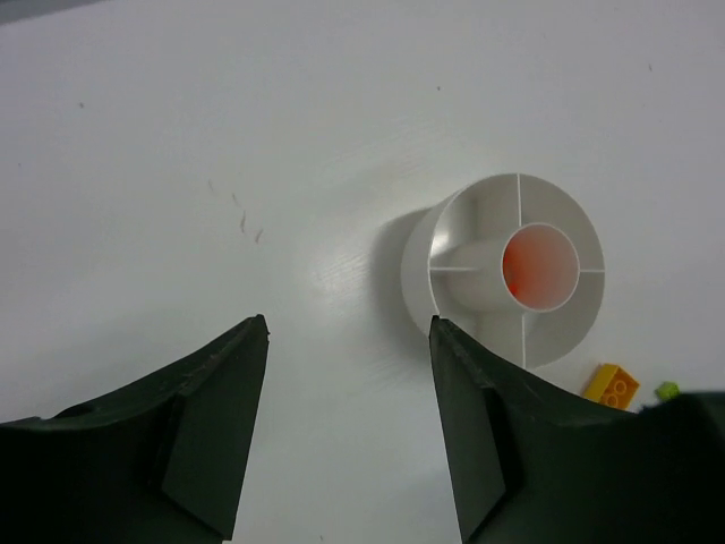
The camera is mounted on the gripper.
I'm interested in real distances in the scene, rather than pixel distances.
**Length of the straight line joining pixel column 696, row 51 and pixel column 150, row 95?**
Approximately 23.1 inches.

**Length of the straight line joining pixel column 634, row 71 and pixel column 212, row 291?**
Approximately 19.7 inches.

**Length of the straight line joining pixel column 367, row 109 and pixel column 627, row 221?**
Approximately 11.7 inches.

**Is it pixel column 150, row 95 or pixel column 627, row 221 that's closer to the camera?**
I'd say pixel column 150, row 95.

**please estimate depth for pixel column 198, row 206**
14.6 inches, roughly.

